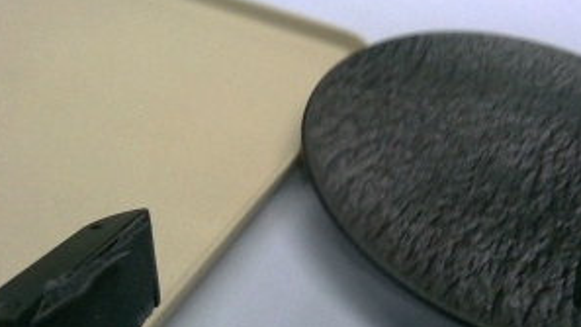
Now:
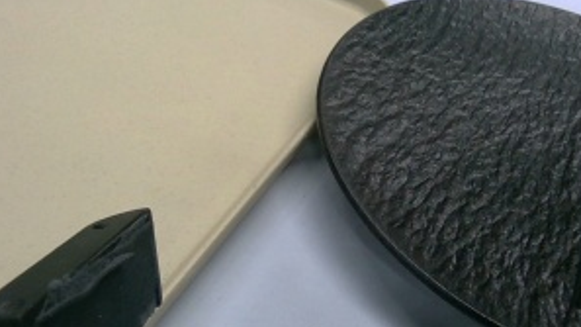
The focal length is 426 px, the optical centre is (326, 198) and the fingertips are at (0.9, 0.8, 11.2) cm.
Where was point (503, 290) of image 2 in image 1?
[470, 289]
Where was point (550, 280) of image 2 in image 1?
[517, 280]
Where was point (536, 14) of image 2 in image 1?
[504, 46]
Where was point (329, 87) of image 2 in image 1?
[313, 118]
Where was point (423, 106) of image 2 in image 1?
[401, 131]
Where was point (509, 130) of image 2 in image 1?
[482, 149]
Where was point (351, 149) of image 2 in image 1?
[332, 172]
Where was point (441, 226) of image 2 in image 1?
[415, 236]
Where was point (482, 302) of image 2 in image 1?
[448, 299]
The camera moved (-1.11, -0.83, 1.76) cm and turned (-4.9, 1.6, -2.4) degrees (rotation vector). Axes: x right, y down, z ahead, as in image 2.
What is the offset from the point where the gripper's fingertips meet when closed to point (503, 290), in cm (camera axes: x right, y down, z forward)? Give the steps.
In image 1: (470, 289)
Lens distortion: small
Without the rotation = (470, 289) rotated by (4.9, -1.6, 2.4) degrees = (452, 256)
Shift in x = 452 - 503 = -51 px
Pixels from centre = 452 - 326 = 126 px
Depth = (focal length * move right - pixels from centre * move ahead) / shift = (426 * (-1.11) - 126 * 1.76) / (-51) = (-472.86 - 221.76) / (-51) = -694.62 / (-51) = 13.6 cm
Right of the camera = (x - centre x) * depth / focal length = (503 - 326) * 13.6 / 426 = 5.7 cm
Down from the camera = (y - centre y) * depth / focal length = (290 - 198) * 13.6 / 426 = 2.9 cm
From the fingertips = (right, down, depth) - fingertips = (5.7, 2.9, 13.6) - (0.9, 0.8, 11.2) = (4.8, 2.1, 2.4) cm
Between the fingers? no
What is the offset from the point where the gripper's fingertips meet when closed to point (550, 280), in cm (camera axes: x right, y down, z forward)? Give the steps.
In image 1: (517, 280)
Lens distortion: small
Without the rotation = (517, 280) rotated by (4.9, -1.6, 2.4) degrees = (498, 249)
Shift in x = 498 - 550 = -52 px
Pixels from centre = 498 - 326 = 172 px
Depth = (focal length * move right - pixels from centre * move ahead) / shift = (426 * (-1.11) - 172 * 1.76) / (-52) = (-472.86 - 302.72) / (-52) = -775.58 / (-52) = 14.9 cm
Right of the camera = (x - centre x) * depth / focal length = (550 - 326) * 14.9 / 426 = 7.8 cm
Down from the camera = (y - centre y) * depth / focal length = (280 - 198) * 14.9 / 426 = 2.9 cm
From the fingertips = (right, down, depth) - fingertips = (7.8, 2.9, 14.9) - (0.9, 0.8, 11.2) = (6.9, 2.1, 3.7) cm
Between the fingers? no
